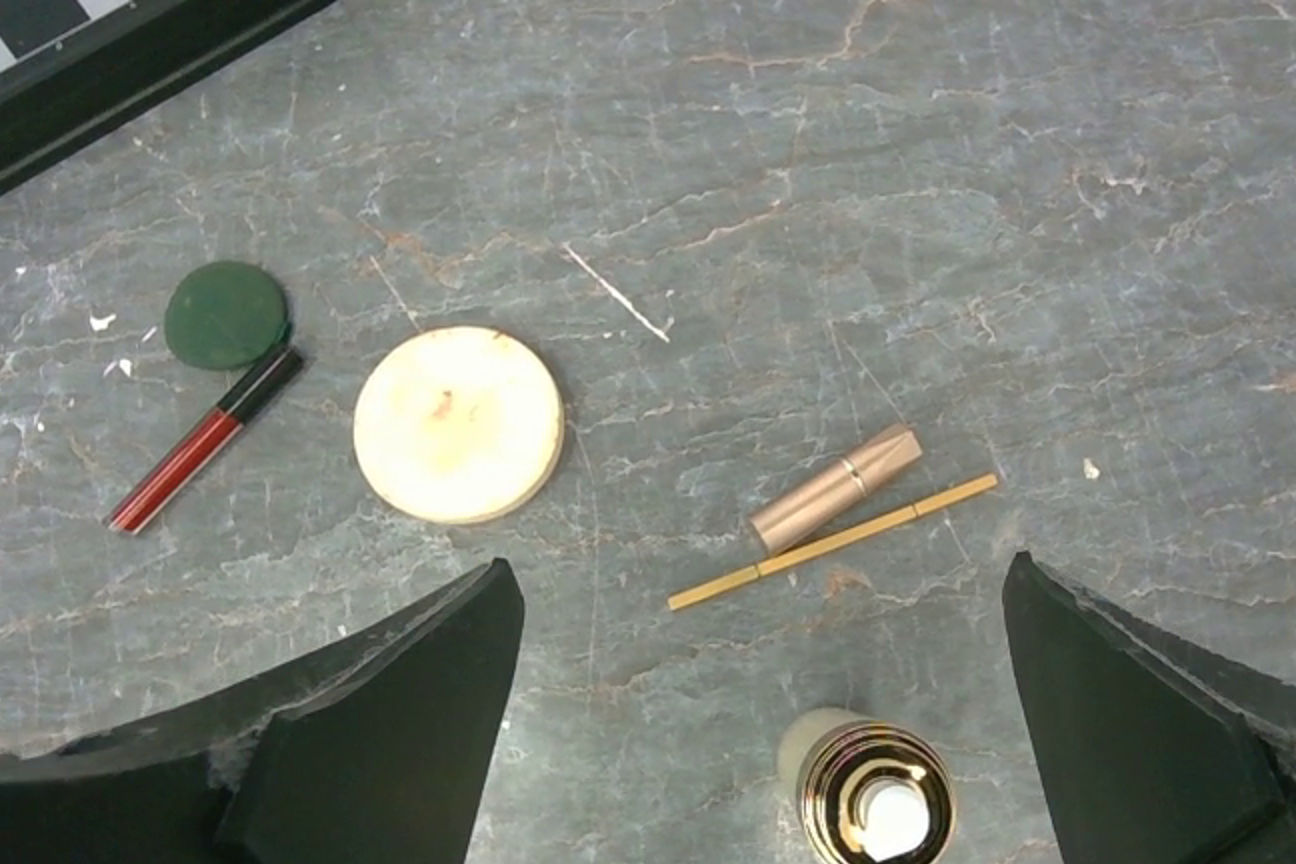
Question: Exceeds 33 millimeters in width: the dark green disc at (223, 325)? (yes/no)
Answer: yes

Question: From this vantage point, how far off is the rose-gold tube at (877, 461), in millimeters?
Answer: 368

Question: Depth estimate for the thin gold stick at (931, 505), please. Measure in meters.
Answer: 0.379

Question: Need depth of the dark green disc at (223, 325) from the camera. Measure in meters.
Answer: 0.382

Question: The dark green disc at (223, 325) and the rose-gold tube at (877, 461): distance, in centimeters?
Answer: 29.6

